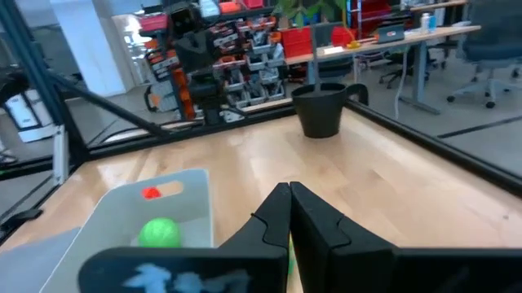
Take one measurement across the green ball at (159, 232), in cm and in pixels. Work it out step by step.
True size: about 4.5 cm
Edges: (140, 232), (179, 232)
Size in the image = 179 - 140 = 39 px
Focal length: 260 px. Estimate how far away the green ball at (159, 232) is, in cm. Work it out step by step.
Distance from the camera = focal length * true size / size in the image = 260 * 4.5 / 39 = 30.0 cm
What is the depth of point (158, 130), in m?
0.703
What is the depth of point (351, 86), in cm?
74.7
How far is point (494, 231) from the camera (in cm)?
28.3
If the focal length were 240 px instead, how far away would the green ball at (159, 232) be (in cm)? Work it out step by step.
Distance from the camera = focal length * true size / size in the image = 240 * 4.5 / 39 = 27.7 cm
